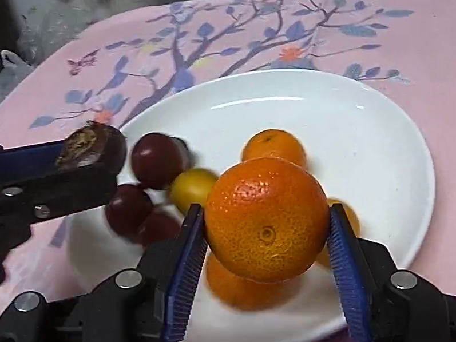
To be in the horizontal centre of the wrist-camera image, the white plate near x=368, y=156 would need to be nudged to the left.
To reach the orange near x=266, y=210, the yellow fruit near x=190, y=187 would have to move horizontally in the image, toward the right.
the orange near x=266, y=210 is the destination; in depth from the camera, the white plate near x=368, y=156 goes closer
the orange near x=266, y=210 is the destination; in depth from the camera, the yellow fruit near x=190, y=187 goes closer
